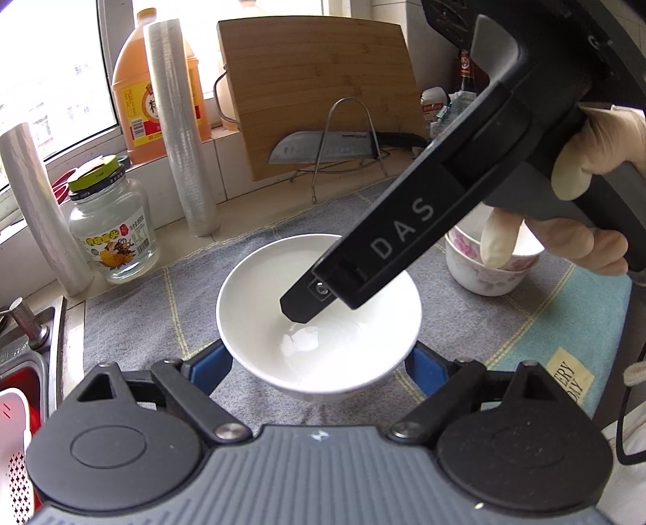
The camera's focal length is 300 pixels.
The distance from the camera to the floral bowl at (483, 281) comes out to 248 mm.
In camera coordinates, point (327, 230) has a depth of 377 mm.
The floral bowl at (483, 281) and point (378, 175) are 316 mm apart.
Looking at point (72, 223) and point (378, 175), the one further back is point (378, 175).
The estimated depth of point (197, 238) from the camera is 390 mm.
